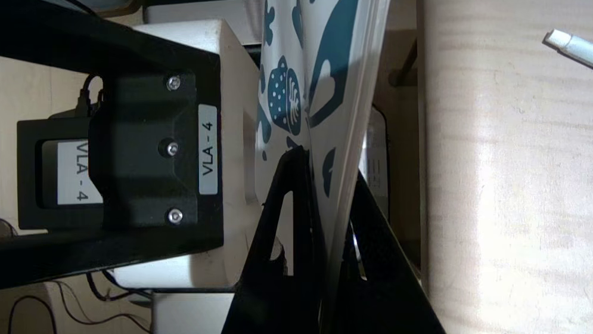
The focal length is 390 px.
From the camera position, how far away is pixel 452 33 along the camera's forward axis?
1.020 ft

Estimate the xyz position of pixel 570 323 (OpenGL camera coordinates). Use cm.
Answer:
(19.3, -11.1, -27.6)

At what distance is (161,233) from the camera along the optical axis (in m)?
0.163

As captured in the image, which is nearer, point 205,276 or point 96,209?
point 205,276

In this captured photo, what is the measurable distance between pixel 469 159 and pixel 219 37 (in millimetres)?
212

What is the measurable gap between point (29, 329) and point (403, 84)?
4.425 ft

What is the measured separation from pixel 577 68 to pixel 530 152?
0.230ft

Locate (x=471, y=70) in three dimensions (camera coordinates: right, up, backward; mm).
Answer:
(136, 75, -305)

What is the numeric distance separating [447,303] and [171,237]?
9.14 inches

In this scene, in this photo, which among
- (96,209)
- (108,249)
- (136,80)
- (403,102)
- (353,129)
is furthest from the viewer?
(403,102)

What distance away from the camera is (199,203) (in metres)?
0.175

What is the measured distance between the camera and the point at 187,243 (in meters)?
0.170

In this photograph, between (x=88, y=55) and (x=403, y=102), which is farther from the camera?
(x=403, y=102)

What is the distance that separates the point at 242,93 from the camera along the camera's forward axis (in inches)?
9.17

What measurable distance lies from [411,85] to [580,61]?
2.496 ft

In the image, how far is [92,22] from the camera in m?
0.141

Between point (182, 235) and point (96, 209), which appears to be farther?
point (96, 209)

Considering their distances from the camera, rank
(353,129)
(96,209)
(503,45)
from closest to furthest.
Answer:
(353,129)
(503,45)
(96,209)

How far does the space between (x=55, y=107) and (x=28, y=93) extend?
0.117m

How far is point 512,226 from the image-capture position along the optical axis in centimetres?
29.2

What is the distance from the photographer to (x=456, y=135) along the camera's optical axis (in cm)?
30.6

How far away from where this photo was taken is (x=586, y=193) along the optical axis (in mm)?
285

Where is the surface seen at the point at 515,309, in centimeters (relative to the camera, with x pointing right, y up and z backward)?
(15.9, -10.4, -28.3)
